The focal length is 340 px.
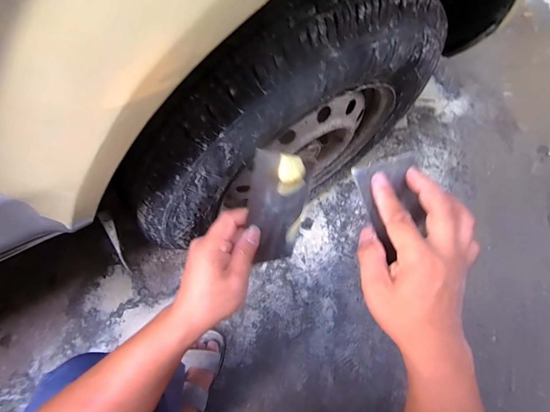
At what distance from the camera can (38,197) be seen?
1.020 feet

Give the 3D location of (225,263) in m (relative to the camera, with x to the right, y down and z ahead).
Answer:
(-0.047, 0.055, 0.322)

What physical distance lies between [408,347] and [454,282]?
0.06 m

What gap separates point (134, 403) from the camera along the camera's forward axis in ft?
1.01

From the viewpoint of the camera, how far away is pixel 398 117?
68.6cm

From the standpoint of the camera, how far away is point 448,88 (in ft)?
3.59

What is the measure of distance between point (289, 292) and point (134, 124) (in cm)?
65.5

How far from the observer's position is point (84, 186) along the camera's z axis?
0.31 m

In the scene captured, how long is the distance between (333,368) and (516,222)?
62.8 cm

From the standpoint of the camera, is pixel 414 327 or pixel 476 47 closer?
pixel 414 327

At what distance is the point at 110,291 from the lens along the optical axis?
82.2 centimetres

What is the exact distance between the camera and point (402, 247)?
10.55 inches

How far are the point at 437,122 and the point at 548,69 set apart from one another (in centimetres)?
50.5

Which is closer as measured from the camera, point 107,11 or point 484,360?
point 107,11

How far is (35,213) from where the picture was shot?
34.6 centimetres

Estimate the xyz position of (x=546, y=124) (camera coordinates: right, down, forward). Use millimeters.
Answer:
(866, -260, 1071)

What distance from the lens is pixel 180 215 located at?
0.47m

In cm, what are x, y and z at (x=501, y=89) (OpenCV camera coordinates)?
(74.6, -38.3, 110.9)

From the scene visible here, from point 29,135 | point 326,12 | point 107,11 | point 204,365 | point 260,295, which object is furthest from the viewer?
point 260,295

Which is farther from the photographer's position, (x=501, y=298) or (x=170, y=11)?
(x=501, y=298)

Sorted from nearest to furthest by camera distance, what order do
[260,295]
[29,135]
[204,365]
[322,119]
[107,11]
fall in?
[107,11]
[29,135]
[322,119]
[204,365]
[260,295]

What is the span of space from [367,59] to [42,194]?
1.205ft

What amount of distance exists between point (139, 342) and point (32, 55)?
0.823 feet
